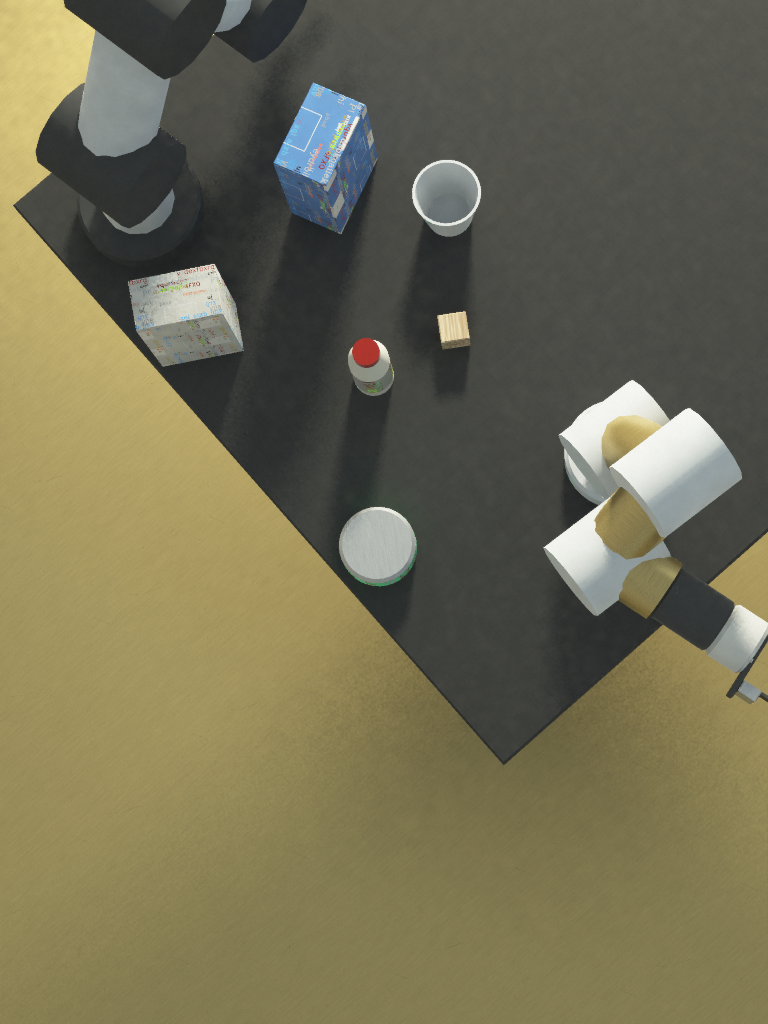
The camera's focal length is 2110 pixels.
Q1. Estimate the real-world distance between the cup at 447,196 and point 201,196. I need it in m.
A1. 0.28 meters

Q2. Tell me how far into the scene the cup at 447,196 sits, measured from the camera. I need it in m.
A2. 2.41 meters

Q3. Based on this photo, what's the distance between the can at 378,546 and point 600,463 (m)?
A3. 0.27 meters

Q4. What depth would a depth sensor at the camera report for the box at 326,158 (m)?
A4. 2.25 meters

